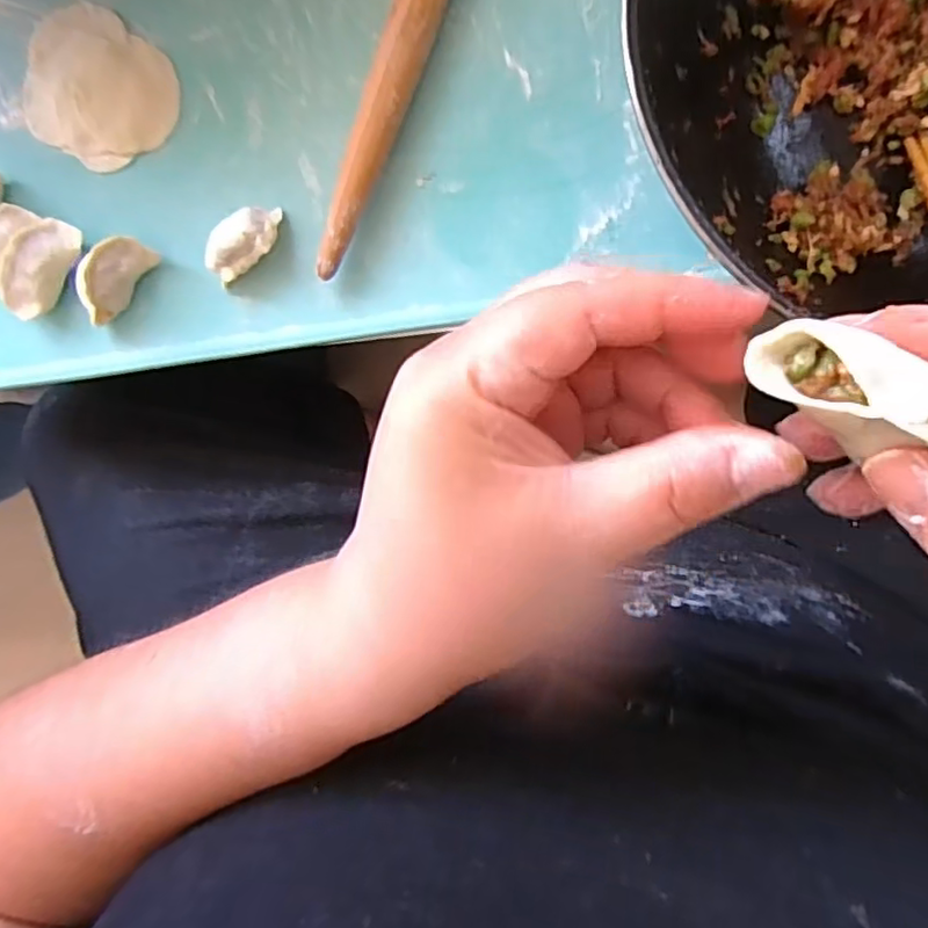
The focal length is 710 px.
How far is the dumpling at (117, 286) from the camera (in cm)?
38.4
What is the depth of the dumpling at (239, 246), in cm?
38.2
